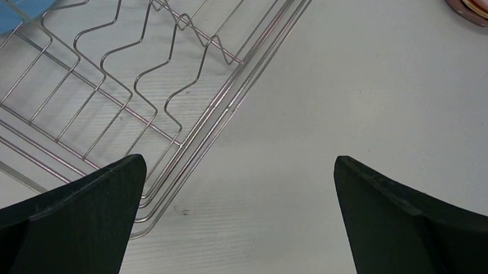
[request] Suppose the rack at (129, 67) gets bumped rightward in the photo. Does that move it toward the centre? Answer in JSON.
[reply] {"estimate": "yes"}
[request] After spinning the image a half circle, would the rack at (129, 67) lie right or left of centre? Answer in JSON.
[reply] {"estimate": "right"}
